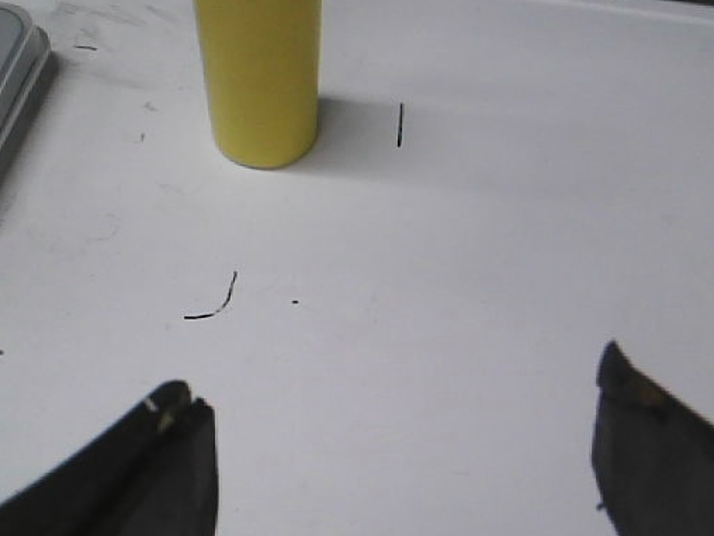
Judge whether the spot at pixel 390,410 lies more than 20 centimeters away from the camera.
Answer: Yep.
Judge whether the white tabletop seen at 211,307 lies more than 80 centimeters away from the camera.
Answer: Nope.
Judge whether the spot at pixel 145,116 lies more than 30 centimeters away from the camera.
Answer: Yep.
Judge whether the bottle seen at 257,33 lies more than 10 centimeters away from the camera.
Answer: Yep.
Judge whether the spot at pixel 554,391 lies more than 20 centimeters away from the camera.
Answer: Yep.
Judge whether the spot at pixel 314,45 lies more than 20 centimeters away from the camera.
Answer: Yep.
